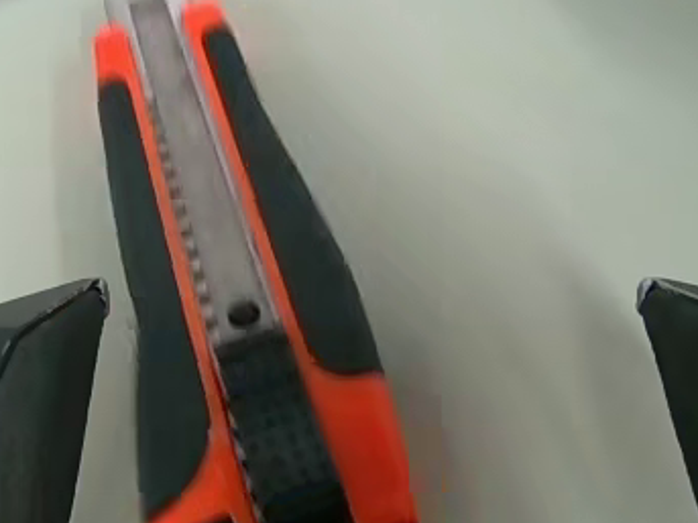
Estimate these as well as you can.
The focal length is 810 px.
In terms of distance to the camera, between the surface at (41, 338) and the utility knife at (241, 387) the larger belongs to the utility knife at (241, 387).
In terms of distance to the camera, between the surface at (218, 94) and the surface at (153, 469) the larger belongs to the surface at (218, 94).
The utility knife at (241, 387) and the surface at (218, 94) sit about 54 mm from each other.
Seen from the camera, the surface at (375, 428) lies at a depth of 110 mm.
